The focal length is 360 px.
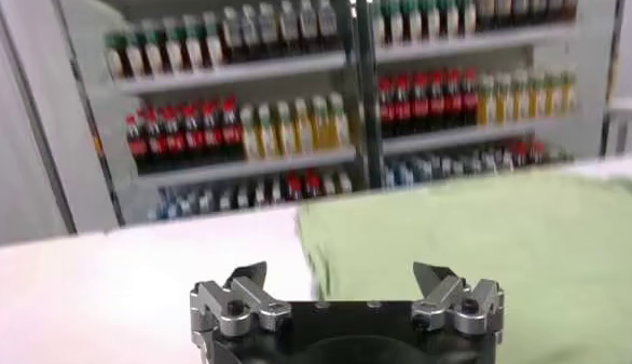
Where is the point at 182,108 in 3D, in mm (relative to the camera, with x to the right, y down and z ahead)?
(-477, -262, 1277)

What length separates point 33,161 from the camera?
188.3cm

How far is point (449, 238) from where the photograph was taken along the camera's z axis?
1.403ft

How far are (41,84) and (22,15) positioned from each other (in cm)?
28.7

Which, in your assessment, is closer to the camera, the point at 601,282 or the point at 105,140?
the point at 601,282

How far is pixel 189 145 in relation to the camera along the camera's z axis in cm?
126.8

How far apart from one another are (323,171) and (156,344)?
107.0 centimetres

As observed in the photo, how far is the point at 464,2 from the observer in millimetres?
1225

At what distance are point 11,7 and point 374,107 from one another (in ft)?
5.295

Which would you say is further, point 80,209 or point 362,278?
point 80,209

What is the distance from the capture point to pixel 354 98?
1.271 m

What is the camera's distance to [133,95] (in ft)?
4.207

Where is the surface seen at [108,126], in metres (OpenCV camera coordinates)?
(-0.763, -0.202, 1.307)

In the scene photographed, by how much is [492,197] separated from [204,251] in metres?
0.404

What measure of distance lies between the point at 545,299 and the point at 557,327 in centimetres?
3.4

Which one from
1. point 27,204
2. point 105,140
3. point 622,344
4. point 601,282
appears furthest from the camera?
point 27,204

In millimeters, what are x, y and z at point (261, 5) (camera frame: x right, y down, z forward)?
(-195, -629, 1274)

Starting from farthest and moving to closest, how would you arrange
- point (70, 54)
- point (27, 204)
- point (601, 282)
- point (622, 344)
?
point (27, 204), point (70, 54), point (601, 282), point (622, 344)

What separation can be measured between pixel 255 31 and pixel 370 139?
53.9 centimetres

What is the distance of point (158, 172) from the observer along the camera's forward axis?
4.127 ft

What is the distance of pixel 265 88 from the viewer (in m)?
1.332

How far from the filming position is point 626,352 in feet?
0.863

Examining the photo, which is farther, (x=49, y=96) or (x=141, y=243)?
(x=49, y=96)
